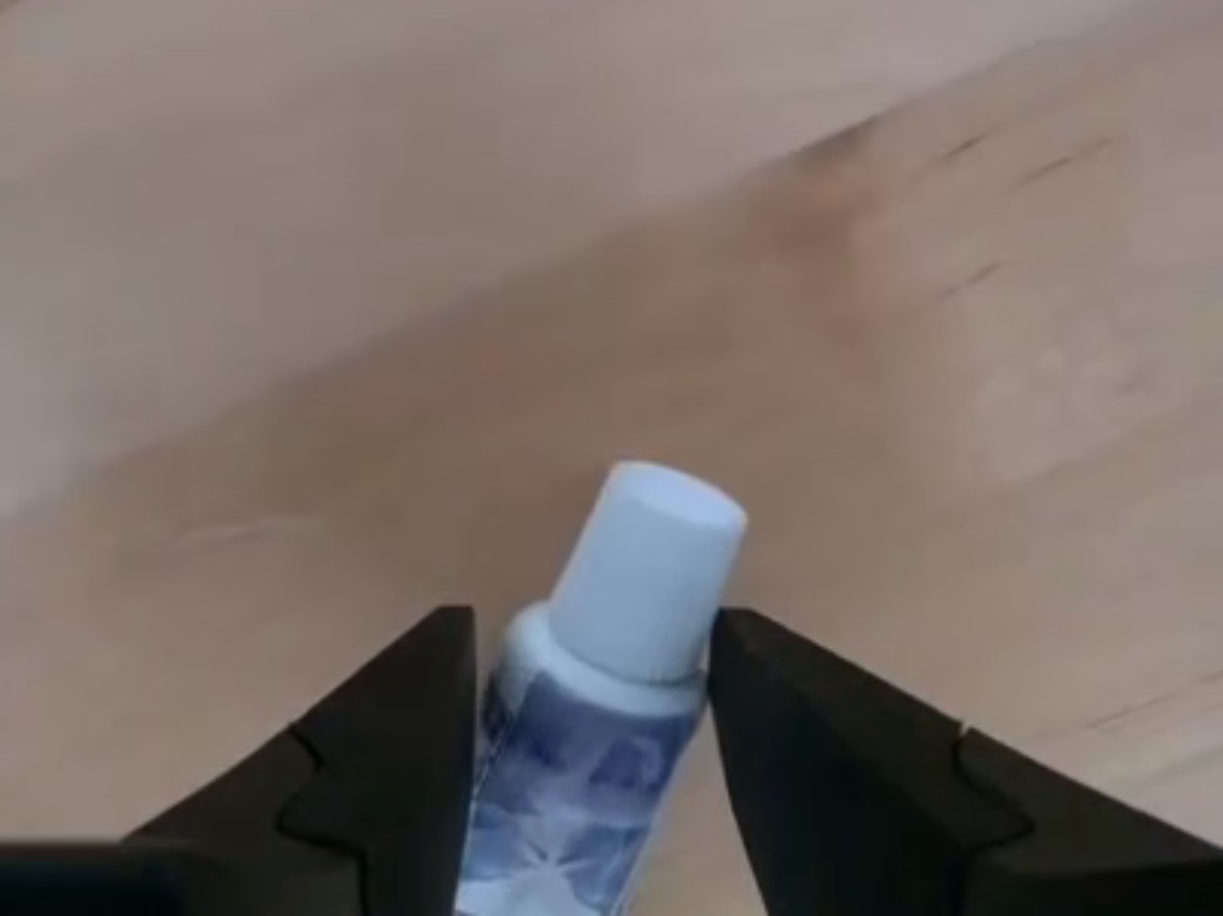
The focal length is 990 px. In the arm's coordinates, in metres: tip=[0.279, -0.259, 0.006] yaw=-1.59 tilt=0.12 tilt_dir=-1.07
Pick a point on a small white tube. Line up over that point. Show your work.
Small white tube: pixel (578, 738)
Where the gripper would land: (599, 659)
Gap right in the picture ~ -0.004 m
Gap up in the picture ~ -0.005 m
Picture right, in the arm's axes = (cos(yaw), sin(yaw)) = (cos(-1.59), sin(-1.59)) = (-0.019, -1.000)
Picture up, in the arm's axes = (-sin(yaw), cos(yaw)) = (1.000, -0.019)
Move = gap right * picture right + gap up * picture up = -0.004 * (-0.019, -1.000) + (-0.005) * (1.000, -0.019) = (-0.005, 0.004) m
New position = tip + move = (0.279, -0.259) + (-0.005, 0.004) = (0.274, -0.255) m
Distance to move = sqrt((-0.005)**2 + 0.004**2) = 0.006 m
Lined up to begin with (within 0.02 m)? 0.006 < 0.02, so yes
